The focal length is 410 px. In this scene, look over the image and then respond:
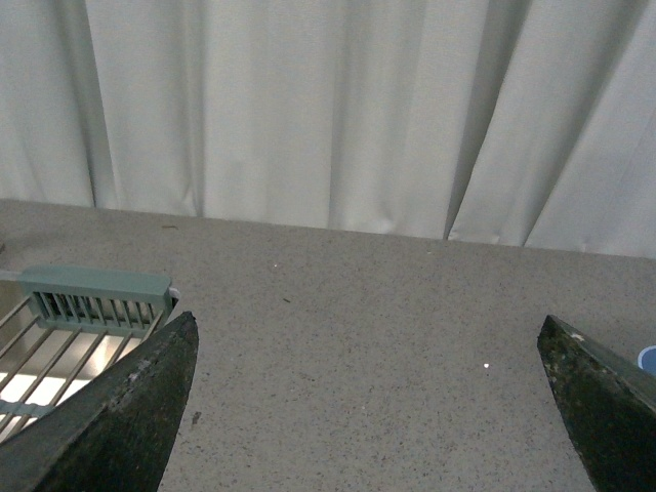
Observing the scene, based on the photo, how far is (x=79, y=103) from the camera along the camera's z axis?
595 millimetres

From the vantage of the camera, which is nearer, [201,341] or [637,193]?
[201,341]

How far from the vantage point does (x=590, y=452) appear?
0.083 m

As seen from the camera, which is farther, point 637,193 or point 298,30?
point 637,193

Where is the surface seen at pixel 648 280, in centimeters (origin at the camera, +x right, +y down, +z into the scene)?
(48.5, 4.3, 61.3)

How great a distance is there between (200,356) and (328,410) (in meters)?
0.149

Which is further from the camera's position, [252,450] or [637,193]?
[637,193]

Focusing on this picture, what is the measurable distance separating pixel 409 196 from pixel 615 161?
0.284 m

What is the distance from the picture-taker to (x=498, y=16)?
1.626 ft

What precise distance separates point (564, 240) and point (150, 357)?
705mm

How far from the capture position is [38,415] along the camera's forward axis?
0.381m

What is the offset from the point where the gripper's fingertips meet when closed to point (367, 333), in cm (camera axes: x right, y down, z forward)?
(3.8, 7.4, 38.0)

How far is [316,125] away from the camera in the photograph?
56.9 cm

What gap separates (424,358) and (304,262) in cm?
21.7

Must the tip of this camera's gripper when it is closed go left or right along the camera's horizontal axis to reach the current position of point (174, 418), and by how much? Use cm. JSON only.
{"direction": "left", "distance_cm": 4.2}

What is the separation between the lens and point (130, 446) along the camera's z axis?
72mm

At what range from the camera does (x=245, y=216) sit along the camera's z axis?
0.670 m

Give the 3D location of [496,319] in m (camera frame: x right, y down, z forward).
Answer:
(0.215, 0.085, 0.519)

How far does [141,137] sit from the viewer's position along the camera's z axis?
598 millimetres

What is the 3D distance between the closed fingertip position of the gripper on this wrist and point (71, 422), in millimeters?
62

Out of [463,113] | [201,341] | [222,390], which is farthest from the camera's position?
[463,113]

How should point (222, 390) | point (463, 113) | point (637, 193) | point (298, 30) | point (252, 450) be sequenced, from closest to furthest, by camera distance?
point (252, 450), point (222, 390), point (298, 30), point (463, 113), point (637, 193)

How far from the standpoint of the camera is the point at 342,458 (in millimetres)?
355

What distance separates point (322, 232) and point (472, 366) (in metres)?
0.309

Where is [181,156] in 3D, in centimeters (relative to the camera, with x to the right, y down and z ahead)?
(-22.3, -14.7, 62.5)

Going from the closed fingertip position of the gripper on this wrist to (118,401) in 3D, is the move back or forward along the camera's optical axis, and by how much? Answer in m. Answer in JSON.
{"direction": "back", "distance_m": 0.033}

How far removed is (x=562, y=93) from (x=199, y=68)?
1.587 feet
